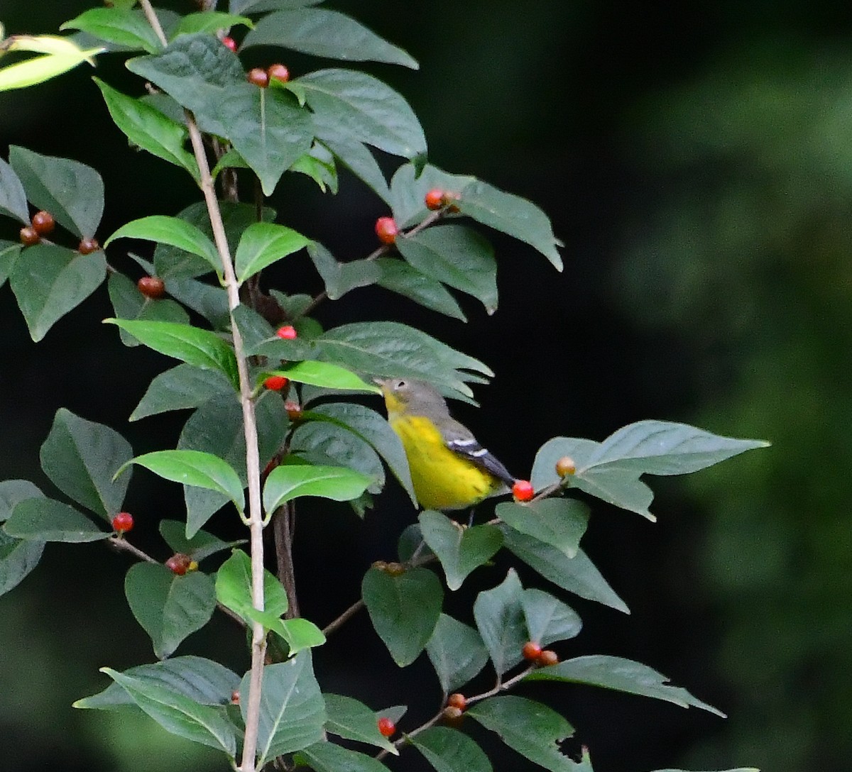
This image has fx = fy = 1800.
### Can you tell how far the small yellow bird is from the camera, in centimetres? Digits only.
76.1

